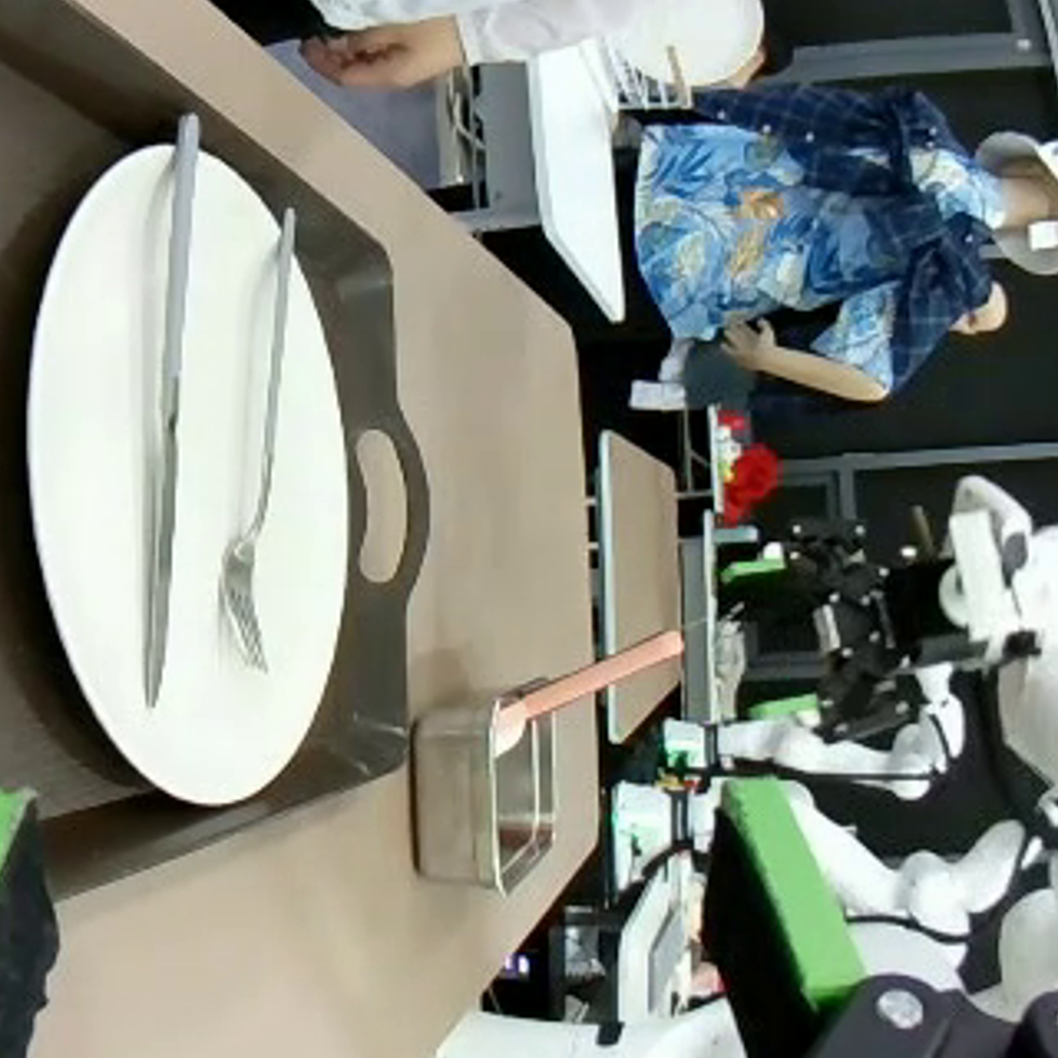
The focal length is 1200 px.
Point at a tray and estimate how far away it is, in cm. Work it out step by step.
Location: (31, 97)
Opposite edges: (160, 71), (160, 861)
Span in pixels = 861 − 71 = 790 px
Actual span ≈ 28.5 cm
Depth = focal length × actual span ÷ span in pixels = 1200 × 28.5 ÷ 790 = 43.3 cm
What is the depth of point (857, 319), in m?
1.898
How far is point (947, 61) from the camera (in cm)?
435.2
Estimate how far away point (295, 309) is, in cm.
55.2
